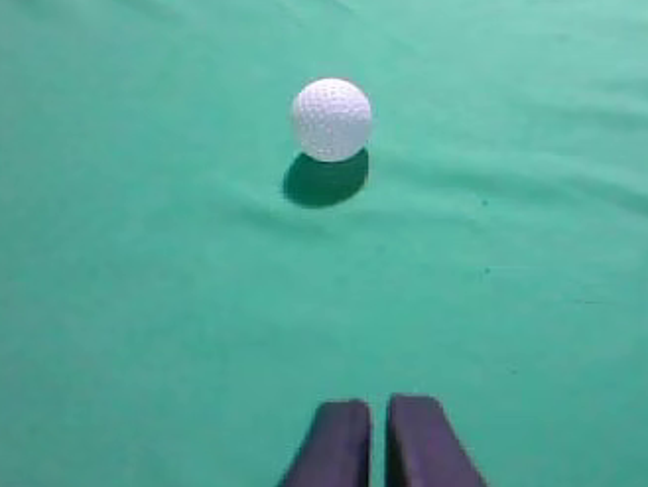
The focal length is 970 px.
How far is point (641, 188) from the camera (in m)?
0.432
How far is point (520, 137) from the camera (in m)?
0.467
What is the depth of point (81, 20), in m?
0.597
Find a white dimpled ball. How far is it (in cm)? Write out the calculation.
Location: (331, 111)
Endpoints: (331, 79), (331, 160)
Size in the image = 160 - 79 = 81 px
Physical size ~ 3.7 cm
Distance = focal length * physical size / size in the image = 970 * 3.7 / 81 = 44.3 cm
